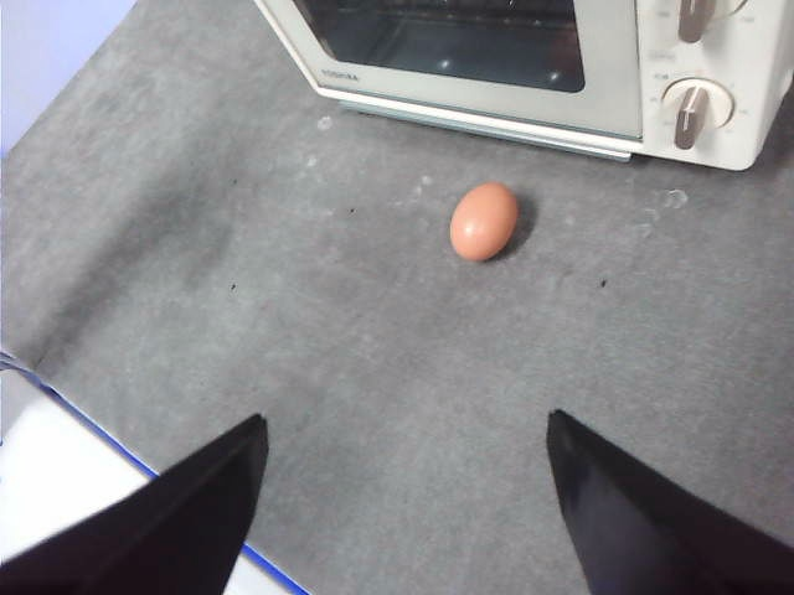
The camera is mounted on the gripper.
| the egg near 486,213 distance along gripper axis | 26.4 centimetres. |
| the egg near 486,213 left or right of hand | Right. |
